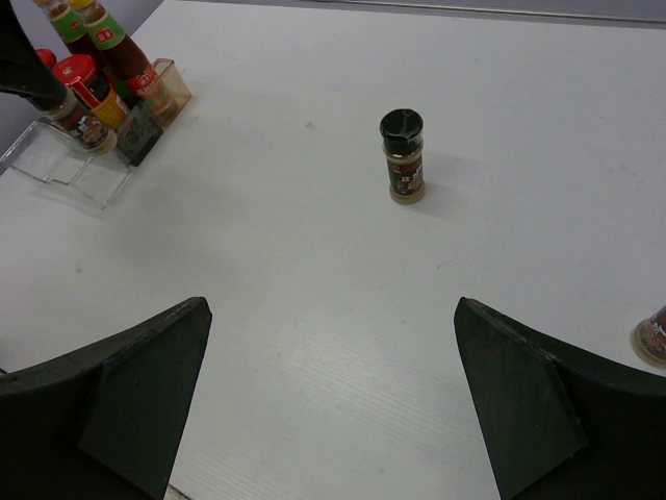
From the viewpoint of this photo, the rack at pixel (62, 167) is 24.9 inches away.
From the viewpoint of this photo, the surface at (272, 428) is 14.6 inches away.
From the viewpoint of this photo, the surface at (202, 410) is 15.5 inches away.
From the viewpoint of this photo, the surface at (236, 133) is 22.9 inches away.
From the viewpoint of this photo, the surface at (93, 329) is 18.5 inches away.
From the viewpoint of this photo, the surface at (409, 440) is 13.5 inches away.
